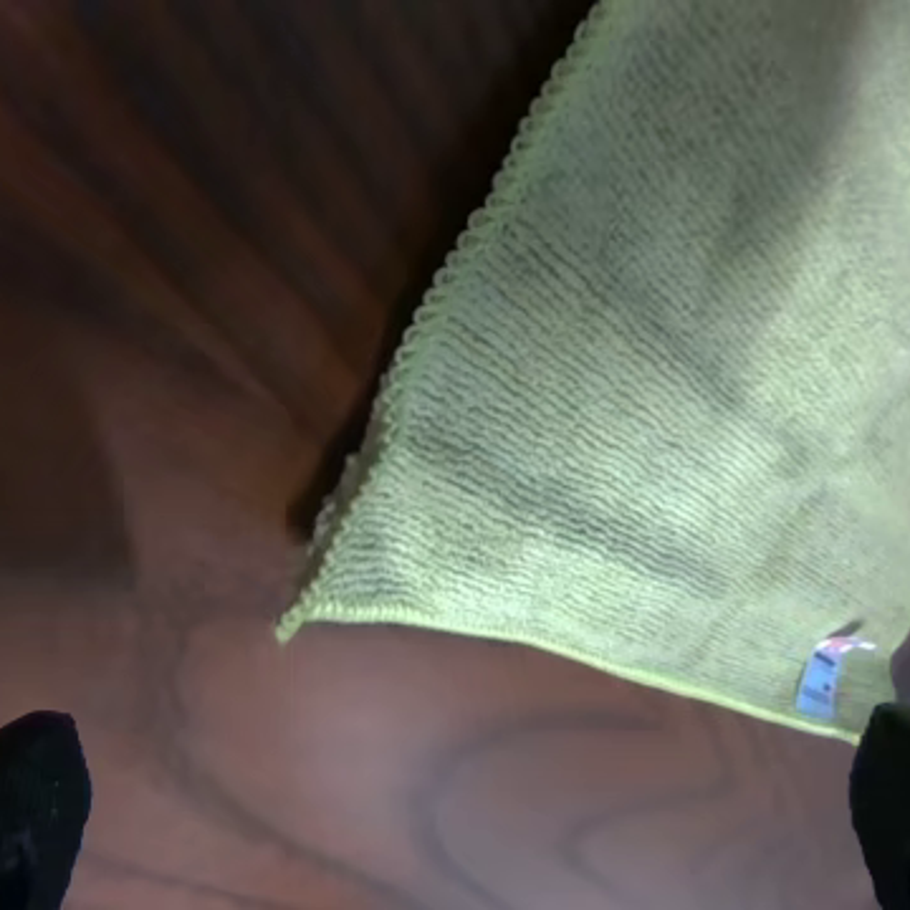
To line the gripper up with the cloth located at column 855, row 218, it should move 8.1 centimetres right and 4.3 centimetres up.
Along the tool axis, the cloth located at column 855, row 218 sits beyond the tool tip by 9.8 centimetres.
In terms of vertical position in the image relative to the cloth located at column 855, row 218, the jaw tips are further down.
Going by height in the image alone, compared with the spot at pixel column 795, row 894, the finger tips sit higher.
